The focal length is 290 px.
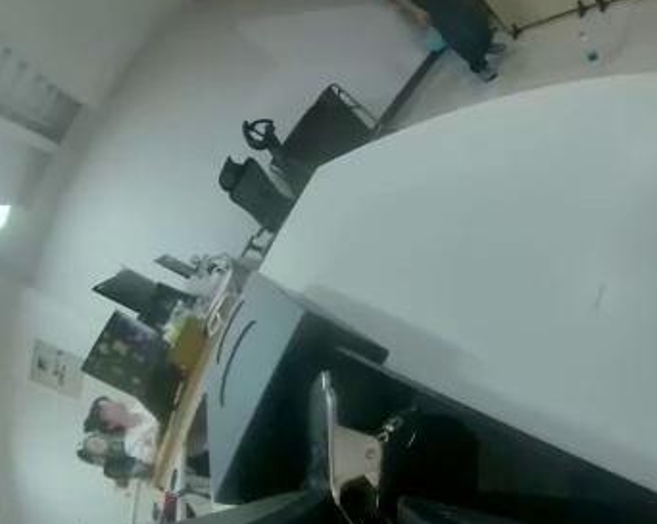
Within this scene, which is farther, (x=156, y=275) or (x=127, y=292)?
(x=156, y=275)

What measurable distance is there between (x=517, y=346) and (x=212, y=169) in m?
3.714

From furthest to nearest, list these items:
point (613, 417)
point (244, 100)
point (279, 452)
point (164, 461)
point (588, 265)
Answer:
1. point (244, 100)
2. point (164, 461)
3. point (279, 452)
4. point (588, 265)
5. point (613, 417)

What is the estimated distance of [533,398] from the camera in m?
0.105

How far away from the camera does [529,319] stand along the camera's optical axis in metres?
0.130

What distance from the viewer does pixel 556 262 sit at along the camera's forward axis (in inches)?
5.33

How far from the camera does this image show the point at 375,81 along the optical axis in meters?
3.864

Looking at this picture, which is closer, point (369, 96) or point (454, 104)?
point (454, 104)

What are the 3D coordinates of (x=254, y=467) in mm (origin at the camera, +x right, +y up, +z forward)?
(-52, -127, 155)

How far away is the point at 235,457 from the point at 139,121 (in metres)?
3.976

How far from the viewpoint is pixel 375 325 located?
23.9 centimetres

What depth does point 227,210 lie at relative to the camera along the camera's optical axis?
3.458 meters

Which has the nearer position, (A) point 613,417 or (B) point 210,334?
(A) point 613,417

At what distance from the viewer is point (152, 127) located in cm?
313.6

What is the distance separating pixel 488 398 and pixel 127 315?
1618 millimetres

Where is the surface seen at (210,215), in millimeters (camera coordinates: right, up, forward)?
(-1342, 562, 3399)

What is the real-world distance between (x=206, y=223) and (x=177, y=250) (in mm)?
443

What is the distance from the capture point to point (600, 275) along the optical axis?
0.362ft

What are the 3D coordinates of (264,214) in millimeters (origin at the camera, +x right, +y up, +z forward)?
(-645, 494, 3053)

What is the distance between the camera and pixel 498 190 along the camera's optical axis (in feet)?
0.673

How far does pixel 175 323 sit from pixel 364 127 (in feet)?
9.526

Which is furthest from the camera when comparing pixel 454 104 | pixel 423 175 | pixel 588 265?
pixel 454 104

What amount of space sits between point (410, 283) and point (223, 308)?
3.583 feet
